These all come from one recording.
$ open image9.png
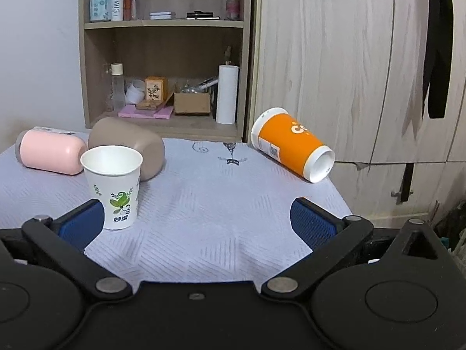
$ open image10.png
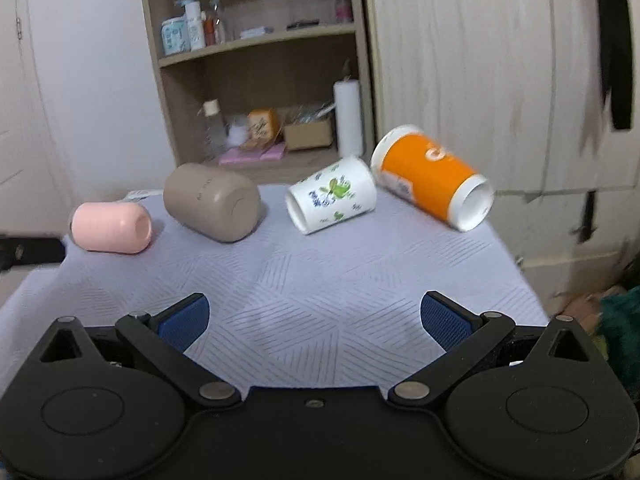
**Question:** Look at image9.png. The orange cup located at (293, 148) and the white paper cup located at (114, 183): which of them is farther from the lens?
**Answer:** the orange cup

